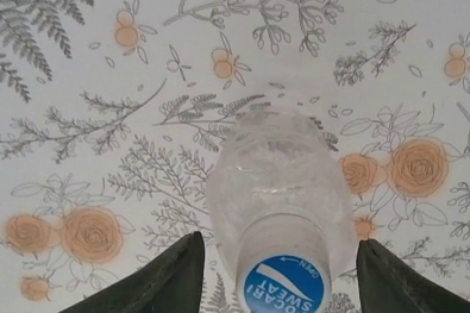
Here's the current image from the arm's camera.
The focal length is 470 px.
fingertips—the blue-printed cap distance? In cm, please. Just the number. 1.5
